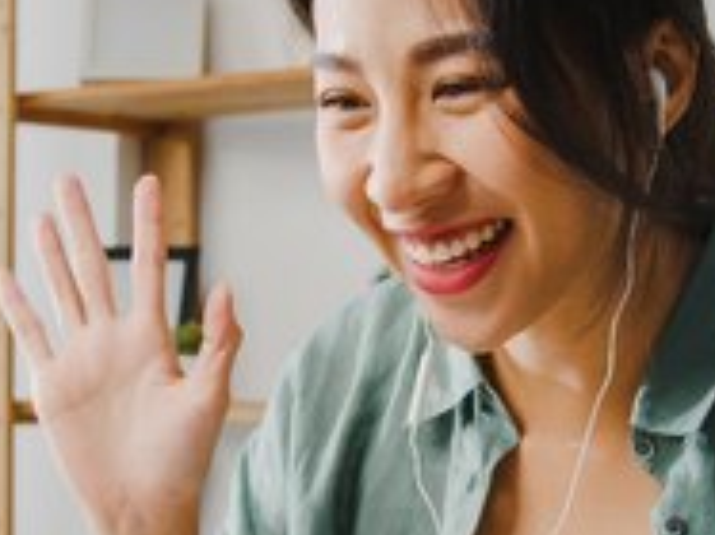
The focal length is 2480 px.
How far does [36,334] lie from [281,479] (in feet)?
0.65

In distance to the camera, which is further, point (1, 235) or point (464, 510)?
point (1, 235)

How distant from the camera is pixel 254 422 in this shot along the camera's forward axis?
126 inches

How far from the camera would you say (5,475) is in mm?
3278

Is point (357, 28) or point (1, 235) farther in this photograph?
point (1, 235)

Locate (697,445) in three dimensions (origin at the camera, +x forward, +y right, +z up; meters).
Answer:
(1.43, 0.20, -0.10)

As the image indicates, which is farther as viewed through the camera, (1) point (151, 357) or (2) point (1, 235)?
(2) point (1, 235)

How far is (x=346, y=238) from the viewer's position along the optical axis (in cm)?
329

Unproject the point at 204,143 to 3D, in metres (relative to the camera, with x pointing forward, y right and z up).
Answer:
(3.50, -0.22, 0.18)

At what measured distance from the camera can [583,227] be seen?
53.9 inches

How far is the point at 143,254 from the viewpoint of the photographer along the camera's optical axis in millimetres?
1458

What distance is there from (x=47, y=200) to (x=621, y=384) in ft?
7.31

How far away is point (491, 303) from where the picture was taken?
4.46ft

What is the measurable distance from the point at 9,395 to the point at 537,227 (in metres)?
2.04

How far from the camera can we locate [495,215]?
1337 millimetres

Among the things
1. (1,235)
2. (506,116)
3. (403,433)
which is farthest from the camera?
(1,235)

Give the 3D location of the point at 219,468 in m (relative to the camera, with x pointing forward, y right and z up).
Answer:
(3.47, -0.19, -0.28)

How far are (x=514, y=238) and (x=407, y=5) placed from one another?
0.46ft

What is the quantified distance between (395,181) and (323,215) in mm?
1999

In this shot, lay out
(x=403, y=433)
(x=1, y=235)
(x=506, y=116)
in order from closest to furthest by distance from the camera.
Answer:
(x=506, y=116), (x=403, y=433), (x=1, y=235)

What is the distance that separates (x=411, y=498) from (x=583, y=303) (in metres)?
0.18

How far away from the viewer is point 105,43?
3.41 m

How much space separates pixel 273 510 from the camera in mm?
1591
